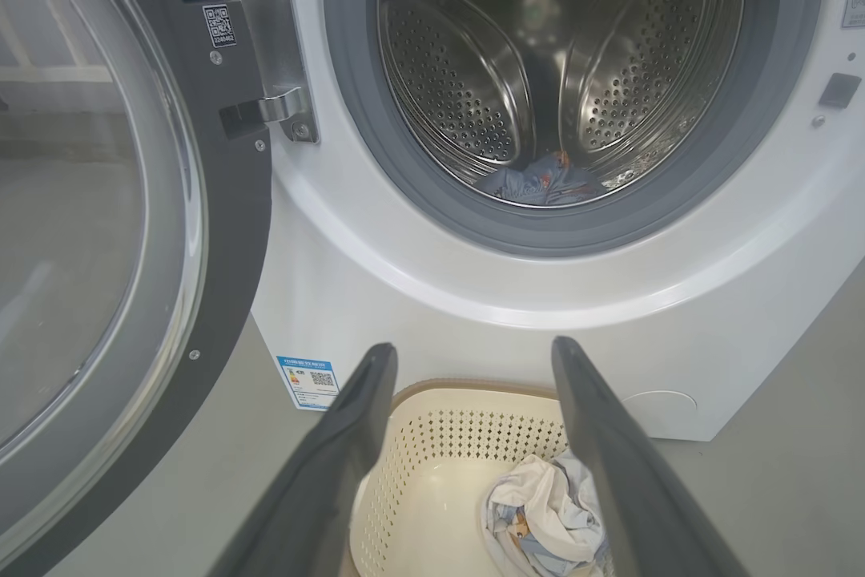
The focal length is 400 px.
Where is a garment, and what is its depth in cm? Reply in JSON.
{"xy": [551, 183], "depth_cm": 36.4}
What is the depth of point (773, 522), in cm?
46.8
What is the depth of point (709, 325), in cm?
39.1
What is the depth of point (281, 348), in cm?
45.1
